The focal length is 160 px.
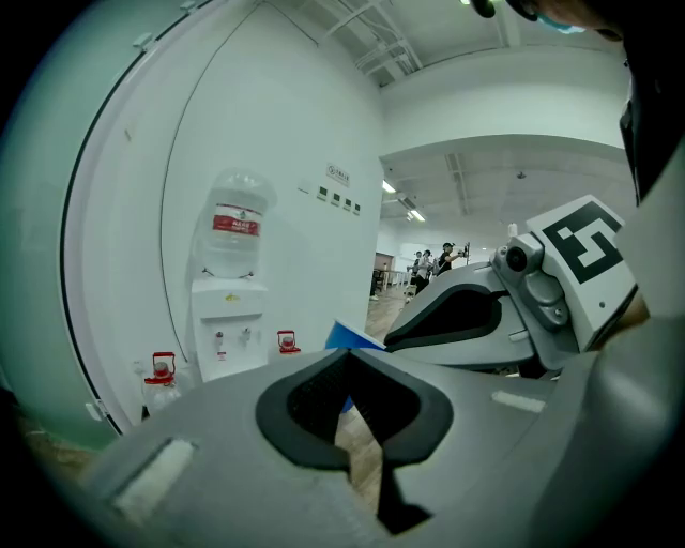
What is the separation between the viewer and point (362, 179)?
1.34 m

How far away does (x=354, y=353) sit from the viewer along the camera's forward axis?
0.324ft

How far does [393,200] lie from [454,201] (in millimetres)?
1995

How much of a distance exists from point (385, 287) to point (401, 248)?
4.760 feet

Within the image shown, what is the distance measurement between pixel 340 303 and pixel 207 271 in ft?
3.44

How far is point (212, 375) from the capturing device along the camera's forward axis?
0.49 meters

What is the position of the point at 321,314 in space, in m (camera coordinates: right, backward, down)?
(-0.177, -1.248, 0.334)

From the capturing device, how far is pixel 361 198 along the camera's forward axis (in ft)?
4.51

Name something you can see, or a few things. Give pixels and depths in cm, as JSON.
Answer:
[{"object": "dispenser", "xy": [226, 325], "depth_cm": 53.7}]

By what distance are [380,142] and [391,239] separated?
4.03m

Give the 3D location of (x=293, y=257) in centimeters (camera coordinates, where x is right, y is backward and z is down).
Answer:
(-31.9, -99.9, -9.3)

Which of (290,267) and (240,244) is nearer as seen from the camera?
(240,244)

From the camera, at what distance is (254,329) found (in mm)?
621

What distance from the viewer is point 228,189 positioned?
481mm

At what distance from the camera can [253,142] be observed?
2.175 feet

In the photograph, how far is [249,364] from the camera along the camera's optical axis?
61.6 centimetres

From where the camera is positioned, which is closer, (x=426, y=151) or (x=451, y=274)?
(x=451, y=274)

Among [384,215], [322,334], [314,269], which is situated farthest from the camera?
[384,215]
